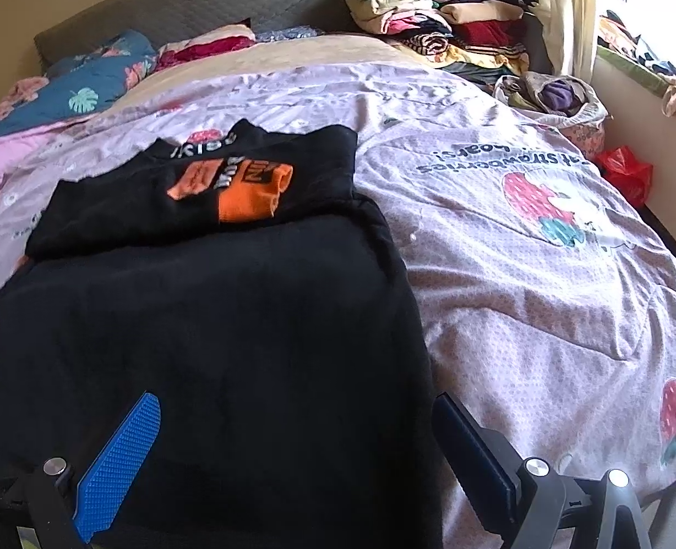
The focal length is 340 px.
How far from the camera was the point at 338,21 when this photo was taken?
160.1cm

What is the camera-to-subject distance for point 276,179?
0.989 ft

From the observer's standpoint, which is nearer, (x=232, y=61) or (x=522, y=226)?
(x=522, y=226)

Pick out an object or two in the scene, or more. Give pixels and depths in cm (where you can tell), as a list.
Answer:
- lilac bedspread [546,292]: 20.7 cm
- headboard [199,7]
- black garment [210,358]: 19.2 cm

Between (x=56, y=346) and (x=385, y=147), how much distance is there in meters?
0.396

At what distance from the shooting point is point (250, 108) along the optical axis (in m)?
0.544

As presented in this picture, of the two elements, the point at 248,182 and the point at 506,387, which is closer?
the point at 506,387

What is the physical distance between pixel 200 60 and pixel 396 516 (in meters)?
1.788

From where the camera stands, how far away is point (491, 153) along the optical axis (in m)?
0.373

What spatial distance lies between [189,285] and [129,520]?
0.543 ft

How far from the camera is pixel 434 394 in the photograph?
17.4 cm

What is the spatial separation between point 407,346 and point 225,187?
223 mm

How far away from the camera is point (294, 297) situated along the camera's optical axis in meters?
0.216

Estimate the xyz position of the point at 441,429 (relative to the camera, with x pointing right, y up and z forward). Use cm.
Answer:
(3.6, -5.0, 10.1)

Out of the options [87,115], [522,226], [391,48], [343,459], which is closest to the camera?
[343,459]

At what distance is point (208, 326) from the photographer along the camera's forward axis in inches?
8.06

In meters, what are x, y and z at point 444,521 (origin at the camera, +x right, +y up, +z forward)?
(0.059, -0.122, 0.132)

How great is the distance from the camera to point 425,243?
0.251m
